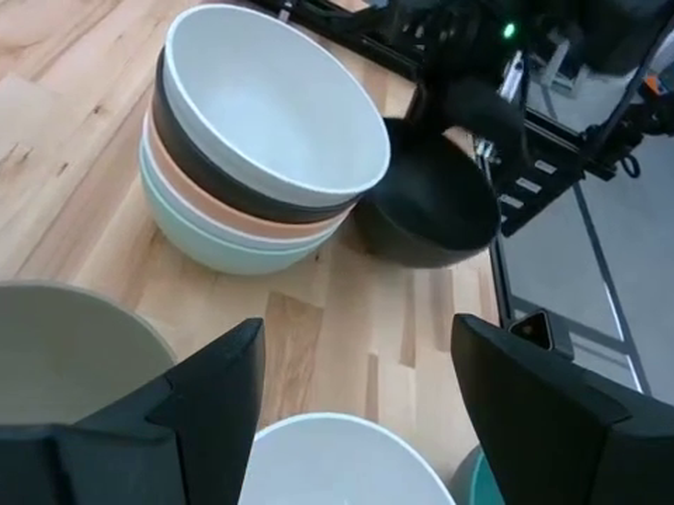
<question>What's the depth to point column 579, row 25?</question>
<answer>317 millimeters</answer>
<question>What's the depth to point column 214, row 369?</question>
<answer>75 millimeters</answer>
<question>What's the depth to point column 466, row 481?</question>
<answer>271 millimeters</answer>
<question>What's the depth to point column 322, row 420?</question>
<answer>239 millimeters</answer>
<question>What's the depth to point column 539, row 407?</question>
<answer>72 millimeters</answer>
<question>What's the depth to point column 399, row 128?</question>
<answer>436 millimeters</answer>
